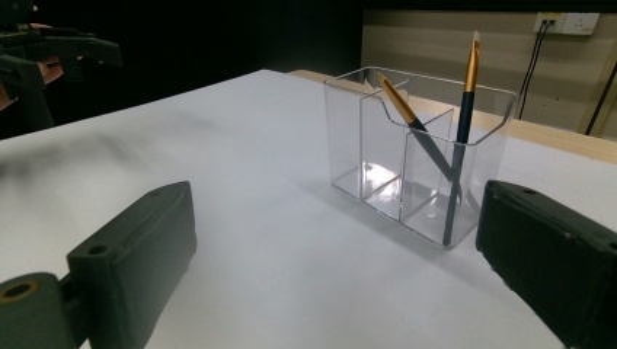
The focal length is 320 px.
What's farther from the viewpoint: the spot at pixel x=245, y=226 or the organizer seen at x=414, y=154?
spot at pixel x=245, y=226
What's farther from the viewpoint: the spot at pixel x=562, y=90 or the spot at pixel x=268, y=284?
spot at pixel x=562, y=90
What's farther from the viewpoint: the spot at pixel x=118, y=87 or the spot at pixel x=205, y=151?
spot at pixel x=118, y=87
